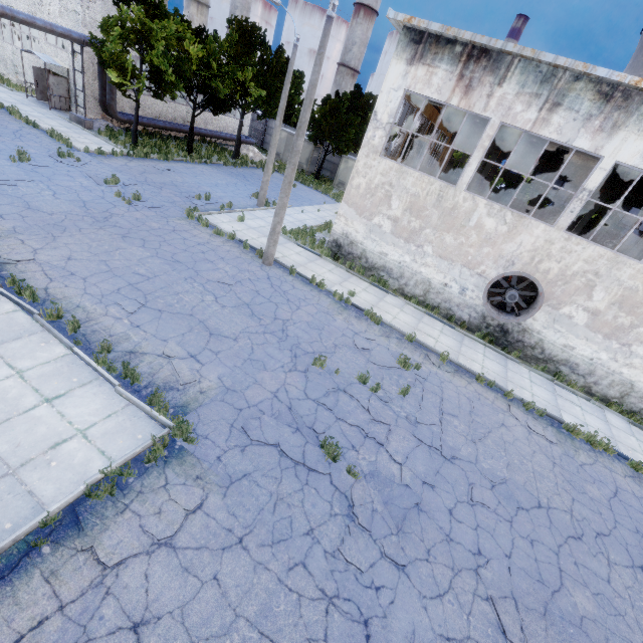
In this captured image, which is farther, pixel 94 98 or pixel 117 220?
pixel 94 98

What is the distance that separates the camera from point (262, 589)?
4.89m

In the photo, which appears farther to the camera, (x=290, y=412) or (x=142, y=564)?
(x=290, y=412)

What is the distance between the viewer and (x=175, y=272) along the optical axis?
11305 mm

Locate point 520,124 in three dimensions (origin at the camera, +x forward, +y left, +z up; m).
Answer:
(12.00, -7.44, 7.37)

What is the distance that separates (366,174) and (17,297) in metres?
13.7

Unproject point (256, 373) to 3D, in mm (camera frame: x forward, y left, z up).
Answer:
(8570, 1727, -1379)

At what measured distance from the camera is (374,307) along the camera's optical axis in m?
14.2

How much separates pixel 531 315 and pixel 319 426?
10786 mm

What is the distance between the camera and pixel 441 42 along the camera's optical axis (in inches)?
484

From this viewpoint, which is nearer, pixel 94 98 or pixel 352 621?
pixel 352 621

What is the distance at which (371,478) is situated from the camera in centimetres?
706

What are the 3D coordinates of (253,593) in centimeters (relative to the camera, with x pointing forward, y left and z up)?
(481, 102, -407)

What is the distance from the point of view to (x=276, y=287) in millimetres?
12789

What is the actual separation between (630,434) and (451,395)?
25.9 ft

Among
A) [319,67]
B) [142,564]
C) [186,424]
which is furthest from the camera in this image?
[319,67]

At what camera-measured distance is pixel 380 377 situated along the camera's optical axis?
10.2m

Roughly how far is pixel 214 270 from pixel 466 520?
10963 mm

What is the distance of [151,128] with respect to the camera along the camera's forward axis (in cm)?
2894

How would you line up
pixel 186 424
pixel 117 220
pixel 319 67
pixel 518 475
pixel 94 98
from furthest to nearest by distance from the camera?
1. pixel 94 98
2. pixel 117 220
3. pixel 319 67
4. pixel 518 475
5. pixel 186 424

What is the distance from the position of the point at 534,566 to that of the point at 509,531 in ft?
2.17

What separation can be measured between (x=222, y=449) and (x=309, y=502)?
2.02 metres

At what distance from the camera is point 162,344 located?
8336 mm
